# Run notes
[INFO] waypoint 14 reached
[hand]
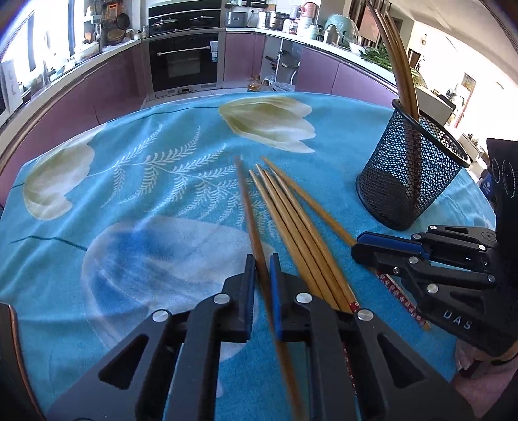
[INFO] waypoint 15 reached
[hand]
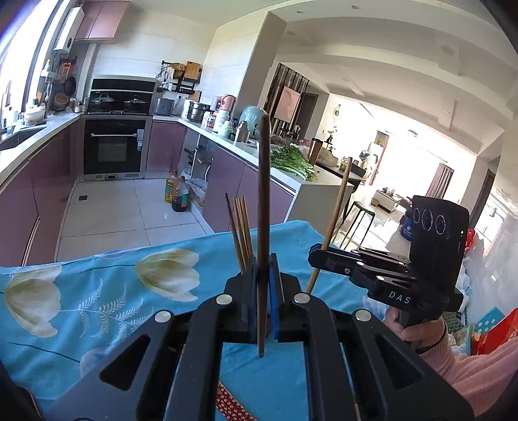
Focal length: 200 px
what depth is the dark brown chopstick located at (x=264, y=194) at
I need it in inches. 3.6 in
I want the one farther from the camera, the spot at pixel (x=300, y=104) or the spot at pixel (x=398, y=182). The spot at pixel (x=398, y=182)
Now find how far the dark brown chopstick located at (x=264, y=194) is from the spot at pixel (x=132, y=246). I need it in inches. 59.1 in
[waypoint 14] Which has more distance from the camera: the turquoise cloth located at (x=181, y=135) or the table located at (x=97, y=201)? The turquoise cloth
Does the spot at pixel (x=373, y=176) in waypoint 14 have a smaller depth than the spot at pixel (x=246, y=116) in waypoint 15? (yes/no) Yes
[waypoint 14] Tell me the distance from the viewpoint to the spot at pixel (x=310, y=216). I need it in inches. 6.2 in
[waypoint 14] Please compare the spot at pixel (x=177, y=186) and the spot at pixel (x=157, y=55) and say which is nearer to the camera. The spot at pixel (x=177, y=186)
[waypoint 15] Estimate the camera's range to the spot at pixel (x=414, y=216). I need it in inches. 7.1 in
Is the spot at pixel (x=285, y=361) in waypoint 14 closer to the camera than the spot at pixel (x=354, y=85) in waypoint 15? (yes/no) Yes
